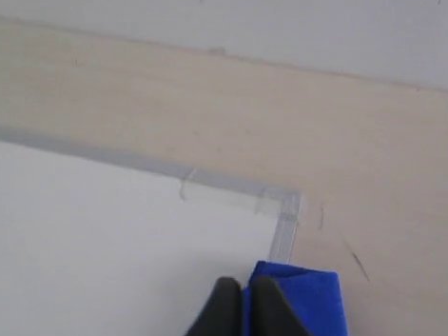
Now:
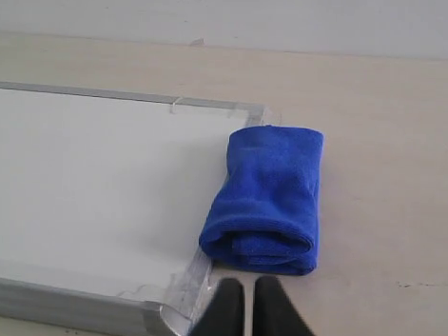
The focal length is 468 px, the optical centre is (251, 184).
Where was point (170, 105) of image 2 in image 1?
[182, 182]
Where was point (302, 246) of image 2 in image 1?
out of view
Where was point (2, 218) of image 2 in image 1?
out of view
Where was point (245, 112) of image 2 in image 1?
[277, 206]
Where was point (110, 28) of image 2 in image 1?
[106, 22]
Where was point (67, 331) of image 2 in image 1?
out of view
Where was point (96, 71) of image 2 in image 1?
[89, 105]
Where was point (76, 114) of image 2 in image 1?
[66, 194]
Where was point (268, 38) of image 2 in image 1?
[309, 56]
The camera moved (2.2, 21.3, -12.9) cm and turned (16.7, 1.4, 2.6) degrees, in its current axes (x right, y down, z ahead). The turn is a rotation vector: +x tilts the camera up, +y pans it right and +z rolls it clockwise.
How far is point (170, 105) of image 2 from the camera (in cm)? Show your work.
In image 1: (182, 182)
Lens distortion: small
With the camera's turn undone = (182, 182) rotated by (-16.7, -1.4, -2.6) degrees = (170, 326)
Disparity in y = 326 - 105 = 221 px
Pixels from centre = 326 - 184 = 142 px
Depth = (focal length × move down - pixels from centre × move ahead) / disparity = (468 × 21.3 - 142 × (-12.9)) / 221 = (9968.4 - (-1831.8)) / 221 = 11800.2 / 221 = 53.4 cm
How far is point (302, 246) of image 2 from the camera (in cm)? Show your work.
In image 1: out of view, so can't triangulate
Depth ≈ 32.3 cm
